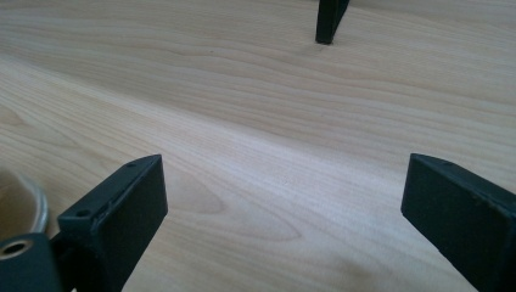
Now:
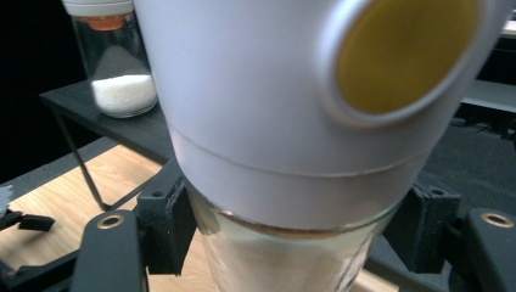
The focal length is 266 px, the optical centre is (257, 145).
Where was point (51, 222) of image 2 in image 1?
out of view
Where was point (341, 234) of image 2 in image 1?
out of view
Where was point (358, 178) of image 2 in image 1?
out of view
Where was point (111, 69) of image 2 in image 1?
out of view
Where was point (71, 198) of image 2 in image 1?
out of view
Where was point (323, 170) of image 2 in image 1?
out of view
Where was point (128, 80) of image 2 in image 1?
out of view
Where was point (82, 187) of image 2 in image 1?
out of view
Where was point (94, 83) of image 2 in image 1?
out of view
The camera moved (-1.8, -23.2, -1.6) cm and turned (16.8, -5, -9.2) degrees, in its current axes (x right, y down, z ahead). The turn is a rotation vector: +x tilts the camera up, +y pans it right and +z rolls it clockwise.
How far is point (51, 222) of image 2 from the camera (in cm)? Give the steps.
Match in image 1: out of view, so can't triangulate
Depth by eye ~ 41.5 cm
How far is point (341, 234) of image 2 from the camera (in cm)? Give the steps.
Match in image 1: out of view, so can't triangulate
Depth by eye ~ 6.0 cm
